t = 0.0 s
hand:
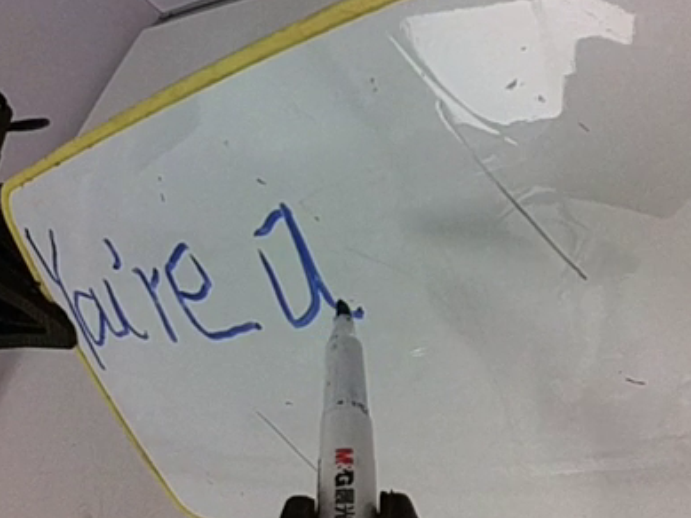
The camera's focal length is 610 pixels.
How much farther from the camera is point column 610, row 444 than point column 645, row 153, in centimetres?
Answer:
4.2
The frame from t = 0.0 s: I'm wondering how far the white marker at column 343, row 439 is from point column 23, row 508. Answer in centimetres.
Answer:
49.6
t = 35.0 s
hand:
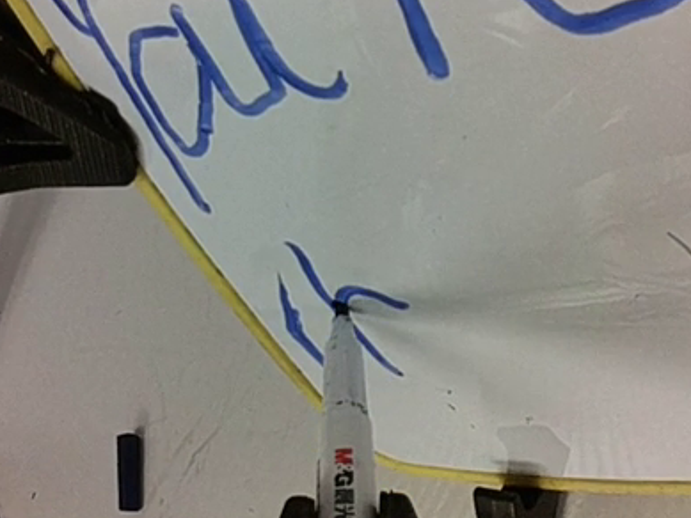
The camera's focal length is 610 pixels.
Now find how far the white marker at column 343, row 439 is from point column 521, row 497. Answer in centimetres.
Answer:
8.1
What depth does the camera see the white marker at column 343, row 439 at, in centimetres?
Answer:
10.5
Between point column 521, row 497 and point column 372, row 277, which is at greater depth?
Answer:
point column 521, row 497
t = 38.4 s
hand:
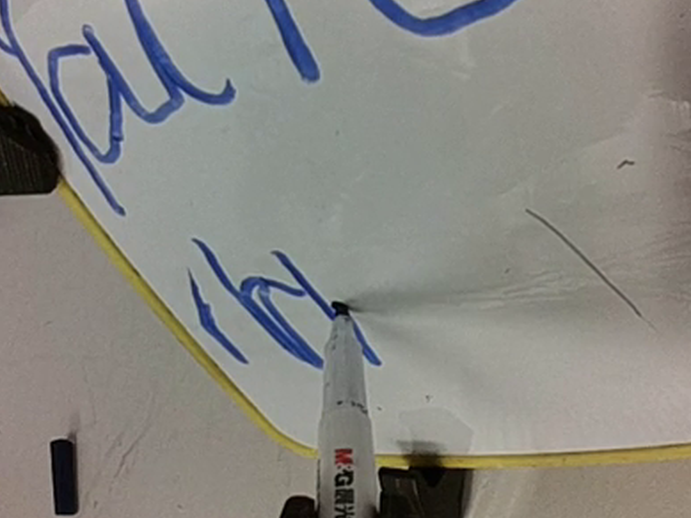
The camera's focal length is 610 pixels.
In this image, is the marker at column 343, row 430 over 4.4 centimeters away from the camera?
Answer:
Yes.
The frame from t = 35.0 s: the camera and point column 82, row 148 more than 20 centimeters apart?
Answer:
No.
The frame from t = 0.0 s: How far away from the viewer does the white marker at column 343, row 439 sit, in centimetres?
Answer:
10.8
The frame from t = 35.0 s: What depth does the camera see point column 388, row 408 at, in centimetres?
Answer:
16.3
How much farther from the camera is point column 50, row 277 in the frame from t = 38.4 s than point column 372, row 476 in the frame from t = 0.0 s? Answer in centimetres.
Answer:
26.3
